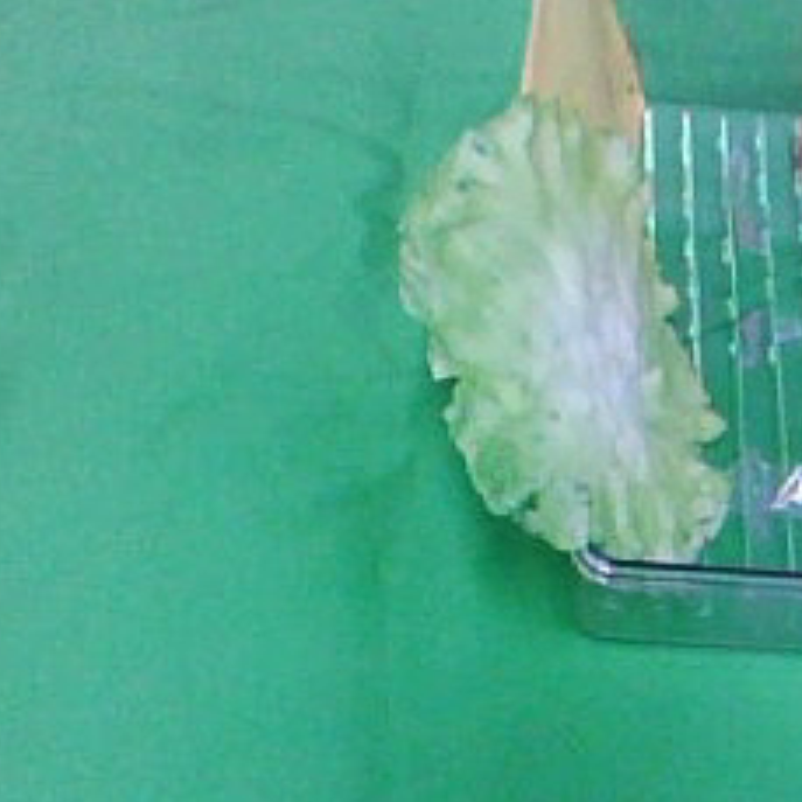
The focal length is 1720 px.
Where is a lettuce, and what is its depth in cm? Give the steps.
Location: (579, 415)
Opposite edges: (488, 124), (624, 558)
Size in pixels = sqrt((624 - 488)^2 + (558 - 124)^2) = 455 px
Physical size ≈ 10.4 cm
Distance from the camera = focal length * physical size / size in pixels = 1720 * 10.4 / 455 = 39.3 cm
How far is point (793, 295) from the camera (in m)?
0.478
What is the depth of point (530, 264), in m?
0.393
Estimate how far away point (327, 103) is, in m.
0.495
